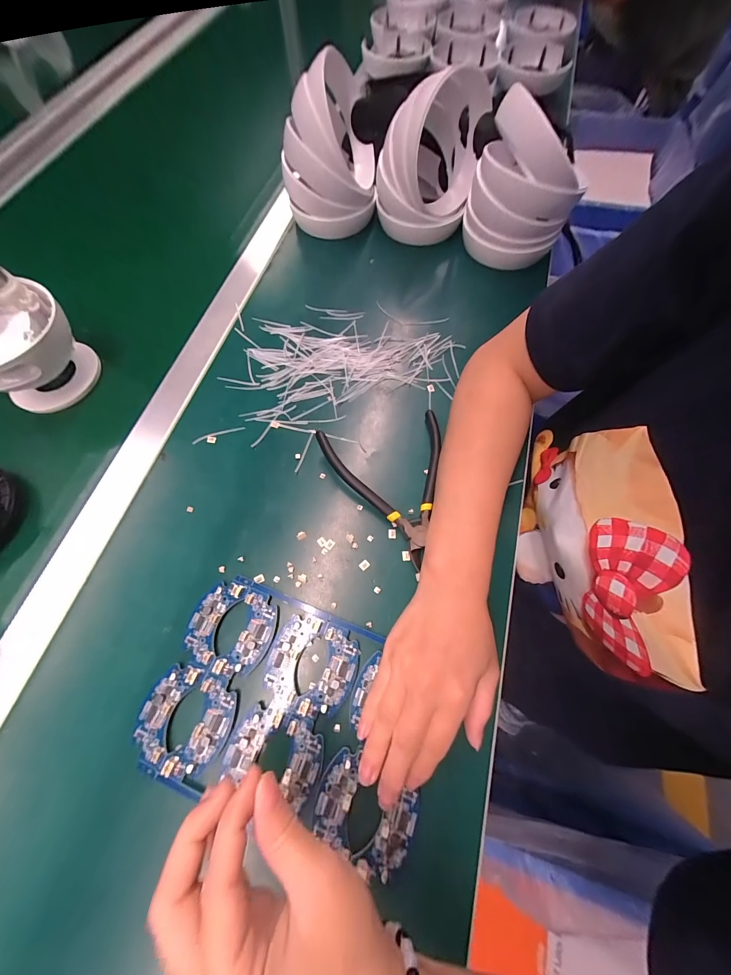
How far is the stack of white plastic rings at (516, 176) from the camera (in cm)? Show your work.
Opposite edges: (537, 101), (477, 262)
Real size ≈ 19.8 cm
Size in the image = sqrt((537 - 477)^2 + (262 - 101)^2) = 172 px
Focal length ≈ 330 px
Distance = focal length * real size / size in the image = 330 * 19.8 / 172 = 38.0 cm
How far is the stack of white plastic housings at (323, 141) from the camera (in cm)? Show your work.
Opposite edges: (328, 45), (327, 239)
Real size ≈ 22.7 cm
Size in the image = sqrt((328 - 327)^2 + (239 - 45)^2) = 194 px
Distance = focal length * real size / size in the image = 330 * 22.7 / 194 = 38.6 cm
